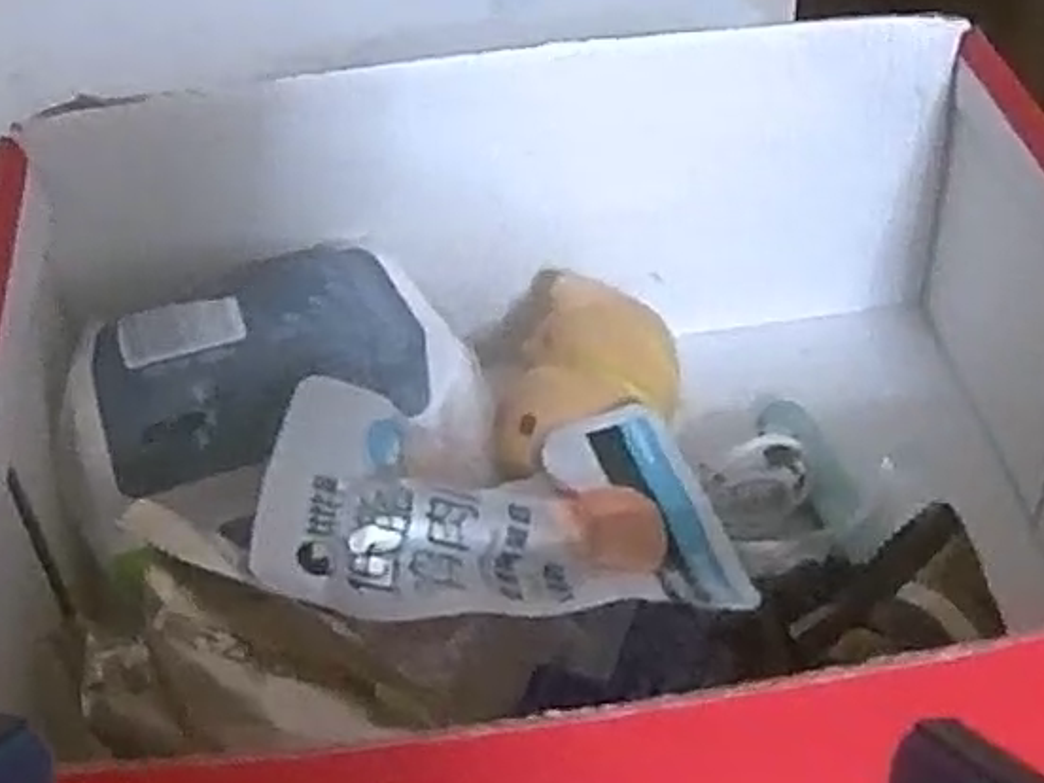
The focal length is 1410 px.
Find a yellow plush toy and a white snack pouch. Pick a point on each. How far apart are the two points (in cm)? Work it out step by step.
Yellow plush toy: pixel (589, 347), depth ≈ 37.0 cm
White snack pouch: pixel (358, 534), depth ≈ 29.5 cm
Gap in the image plane ≈ 6.8 cm
Depth gap = 37.0 - 29.5 = 7.5 cm
Distance = sqrt(gap in the image plane^2 + depth gap^2) = sqrt(6.8^2 + 7.5^2) = 10.1 cm
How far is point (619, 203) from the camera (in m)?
0.403
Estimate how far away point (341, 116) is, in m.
0.370
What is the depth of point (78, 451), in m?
0.338
